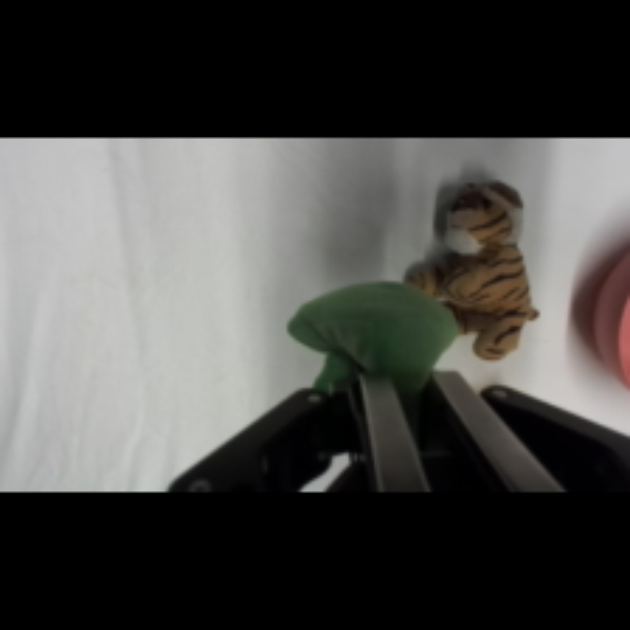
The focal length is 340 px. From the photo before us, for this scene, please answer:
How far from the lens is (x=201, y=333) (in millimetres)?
336

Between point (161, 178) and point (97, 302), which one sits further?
point (97, 302)

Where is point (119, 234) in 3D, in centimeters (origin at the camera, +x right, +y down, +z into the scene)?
(-18.4, -7.9, 31.8)

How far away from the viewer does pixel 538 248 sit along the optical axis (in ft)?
1.000

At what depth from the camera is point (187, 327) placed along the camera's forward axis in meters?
0.335

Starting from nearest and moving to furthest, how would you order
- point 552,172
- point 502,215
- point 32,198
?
1. point 502,215
2. point 552,172
3. point 32,198

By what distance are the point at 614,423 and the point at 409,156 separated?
1.080 ft

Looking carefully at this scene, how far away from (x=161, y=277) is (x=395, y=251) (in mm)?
221

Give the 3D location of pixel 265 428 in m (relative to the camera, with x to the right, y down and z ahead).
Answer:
(-0.014, 0.031, 0.095)

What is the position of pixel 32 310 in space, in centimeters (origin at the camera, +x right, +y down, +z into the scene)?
(-28.2, -0.9, 33.8)

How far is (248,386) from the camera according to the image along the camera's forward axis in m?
0.345

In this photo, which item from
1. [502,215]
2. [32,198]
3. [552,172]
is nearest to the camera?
[502,215]

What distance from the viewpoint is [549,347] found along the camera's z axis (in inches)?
12.74

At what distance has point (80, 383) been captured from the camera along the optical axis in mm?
353

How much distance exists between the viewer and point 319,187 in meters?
0.301

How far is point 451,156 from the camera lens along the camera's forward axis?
11.49 inches

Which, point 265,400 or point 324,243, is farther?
point 265,400

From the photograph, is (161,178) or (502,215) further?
(161,178)

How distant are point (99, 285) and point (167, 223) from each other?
92mm

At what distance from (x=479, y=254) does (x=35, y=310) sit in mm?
415

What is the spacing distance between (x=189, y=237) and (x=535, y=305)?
32.7 centimetres

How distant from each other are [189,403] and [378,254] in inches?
9.53

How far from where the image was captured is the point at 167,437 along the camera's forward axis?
362 millimetres
